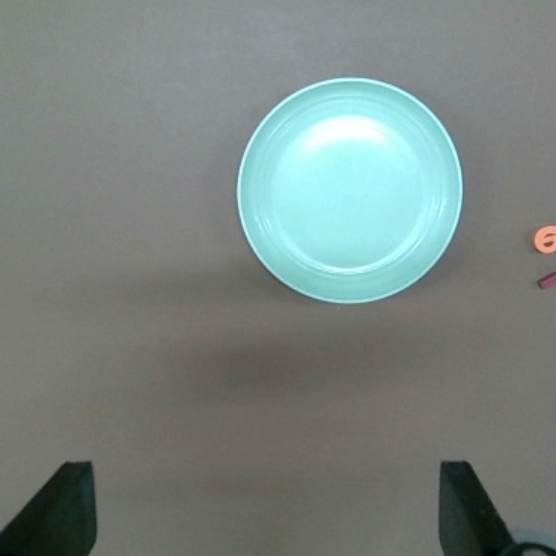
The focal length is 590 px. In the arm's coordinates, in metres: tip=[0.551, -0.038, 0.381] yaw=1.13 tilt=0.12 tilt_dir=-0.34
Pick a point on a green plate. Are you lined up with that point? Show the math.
Green plate: at (350, 178)
Where the gripper would land: (289, 237)
Gap right in the image: about 0.056 m
Gap up in the image: about 0.052 m
Image right, in the arm's axes = (cos(yaw), sin(yaw)) = (cos(1.13), sin(1.13)) = (0.427, 0.904)
Image up, in the arm's axes = (-sin(yaw), cos(yaw)) = (-0.904, 0.427)
Move = gap right * image right + gap up * image up = 0.056 * (0.427, 0.904) + 0.052 * (-0.904, 0.427) = (-0.023, 0.073) m
Goal = tip + move = (0.551, -0.038) + (-0.023, 0.073) = (0.528, 0.035) m
Length of the move = sqrt((-0.023)^2 + 0.073^2) = 0.077 m
Lined up (within 0.02 m)? 0.077 >= 0.02, so no
